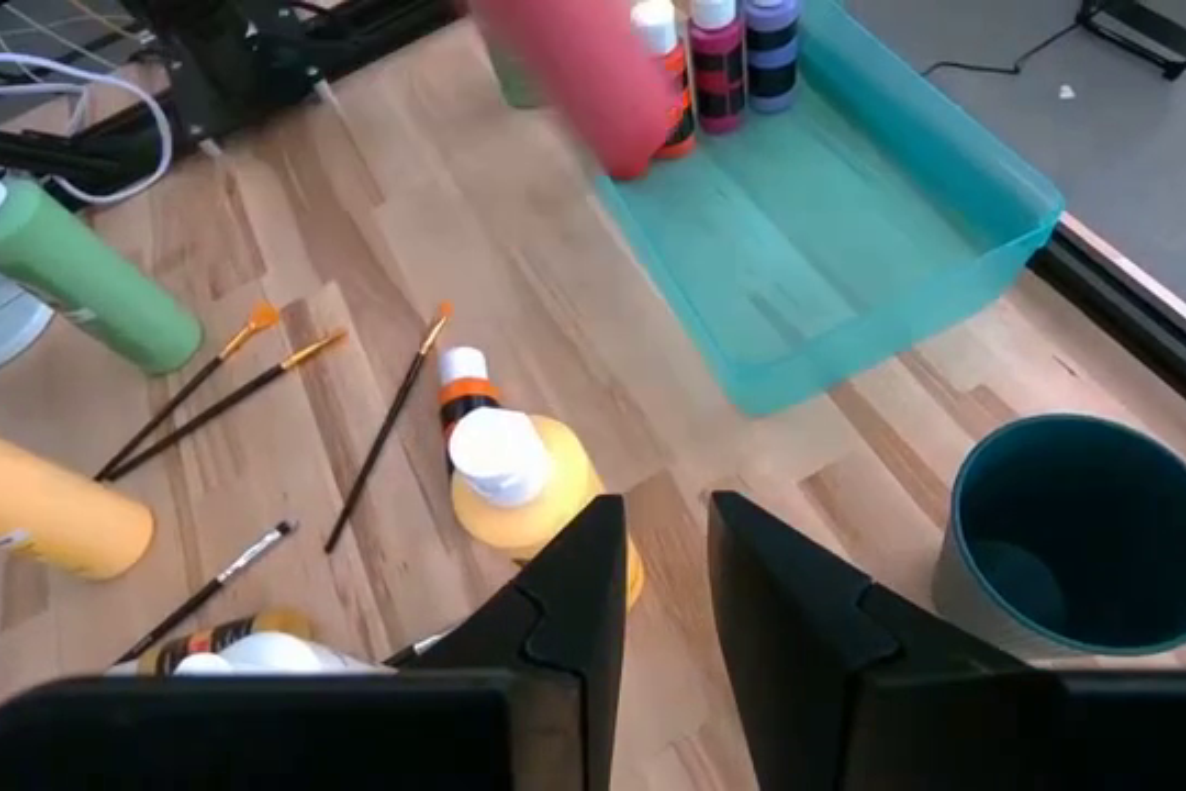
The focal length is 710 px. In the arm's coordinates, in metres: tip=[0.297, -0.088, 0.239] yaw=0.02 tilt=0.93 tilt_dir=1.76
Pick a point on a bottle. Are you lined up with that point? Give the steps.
Bottle: pixel (12, 227)
Going straight down, the gripper lands at: (762, 725)
Error right in the image ≈ -0.359 m
Error up in the image ≈ 0.231 m
Image right, in the arm's axes = (cos(yaw), sin(yaw)) = (cos(0.02), sin(0.02)) = (1.000, 0.020)
Image up, in the arm's axes = (-sin(yaw), cos(yaw)) = (-0.020, 1.000)
Move = error right × image right + error up × image up = -0.359 × (1.000, 0.020) + 0.231 × (-0.020, 1.000) = (-0.364, 0.224) m
Target = tip + move = (0.297, -0.088) + (-0.364, 0.224) = (-0.067, 0.136) m
Distance to move = √((-0.364)² + 0.224²) = 0.427 m
Lined up (within 0.02 m)? 0.427 ≥ 0.02, so no
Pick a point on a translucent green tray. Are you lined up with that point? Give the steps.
Translucent green tray: pixel (846, 220)
Going straight down, the gripper lands at: (762, 725)
Error right in the image ≈ 0.083 m
Error up in the image ≈ 0.282 m
Image right, in the arm's axes = (cos(yaw), sin(yaw)) = (cos(0.02), sin(0.02)) = (1.000, 0.020)
Image up, in the arm's axes = (-sin(yaw), cos(yaw)) = (-0.020, 1.000)
Move = error right × image right + error up × image up = 0.083 × (1.000, 0.020) + 0.282 × (-0.020, 1.000) = (0.077, 0.284) m
Target = tip + move = (0.297, -0.088) + (0.077, 0.284) = (0.374, 0.196) m
Distance to move = √(0.077² + 0.284²) = 0.294 m
Lined up (within 0.02 m)? 0.294 ≥ 0.02, so no
